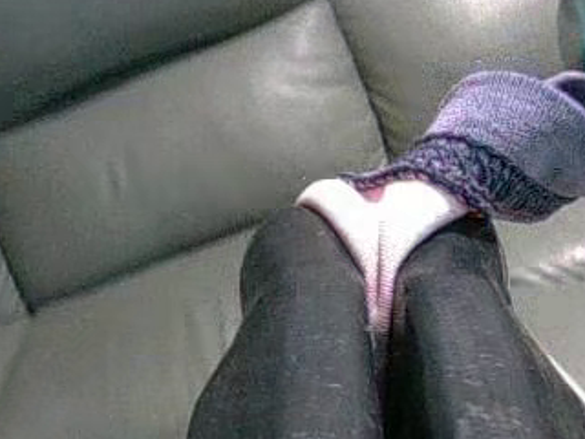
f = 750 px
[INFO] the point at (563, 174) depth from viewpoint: 3.5 in
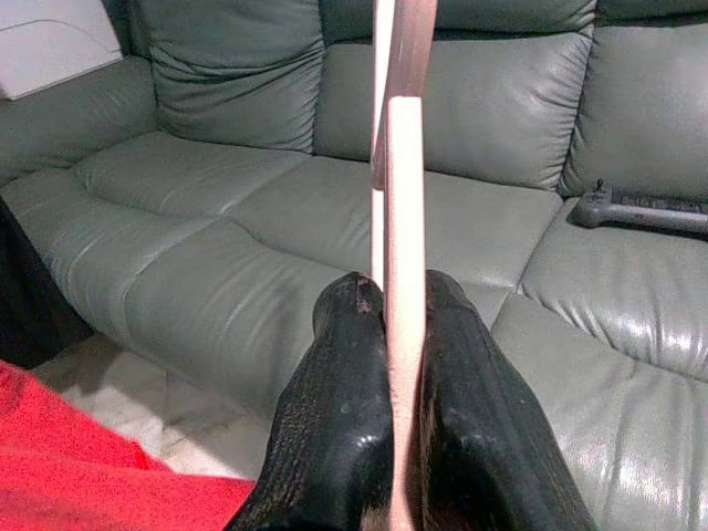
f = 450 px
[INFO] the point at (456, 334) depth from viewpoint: 2.7 in
